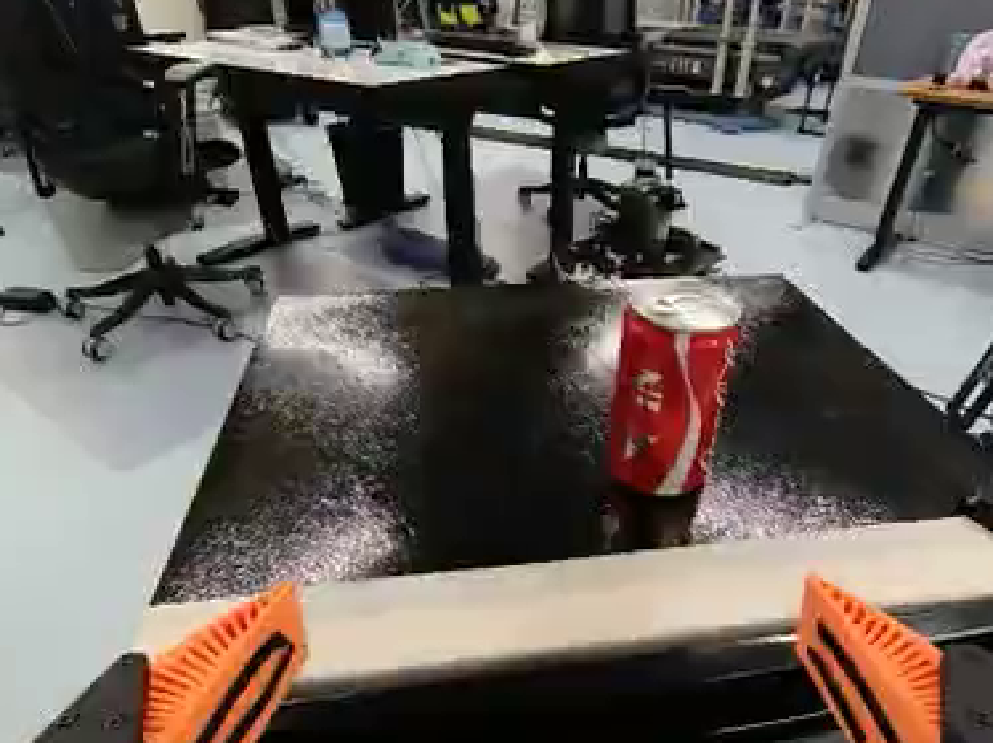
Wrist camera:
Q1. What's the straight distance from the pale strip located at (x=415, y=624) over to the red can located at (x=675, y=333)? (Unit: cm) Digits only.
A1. 17.2

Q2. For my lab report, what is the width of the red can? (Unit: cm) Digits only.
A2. 5.1

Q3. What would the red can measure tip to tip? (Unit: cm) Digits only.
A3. 10.6

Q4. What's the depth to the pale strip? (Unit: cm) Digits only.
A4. 27.4

